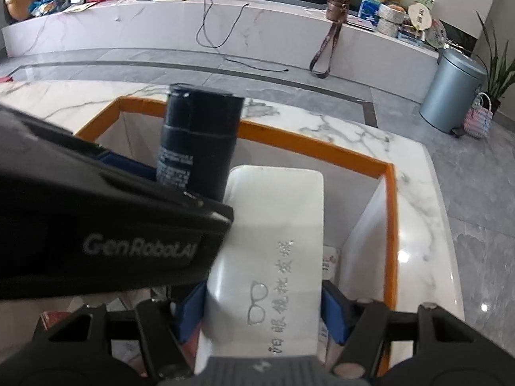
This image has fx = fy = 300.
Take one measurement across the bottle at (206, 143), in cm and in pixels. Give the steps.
Real span ≈ 3.5 cm
Endpoints: (160, 134), (234, 149)
Span in pixels = √((234 − 160)² + (149 − 134)²) = 76 px
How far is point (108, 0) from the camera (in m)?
1.336
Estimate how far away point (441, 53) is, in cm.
111.3
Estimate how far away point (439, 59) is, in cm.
113.7
